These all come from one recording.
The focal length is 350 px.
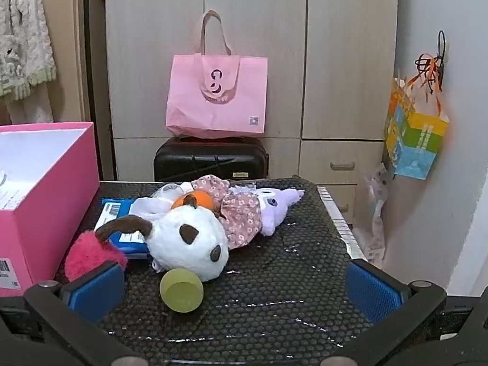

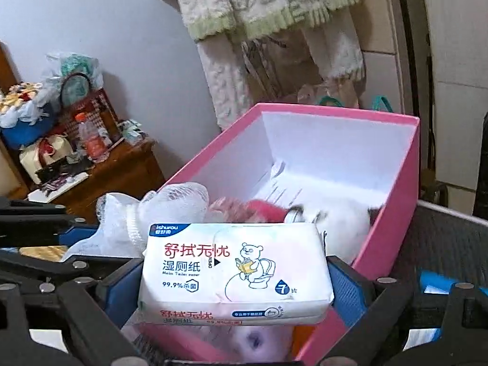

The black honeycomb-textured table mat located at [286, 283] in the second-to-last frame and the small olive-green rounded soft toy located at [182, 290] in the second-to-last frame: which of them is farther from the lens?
the black honeycomb-textured table mat
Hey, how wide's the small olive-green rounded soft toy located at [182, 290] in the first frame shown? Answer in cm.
Somewhere near 4.0 cm.
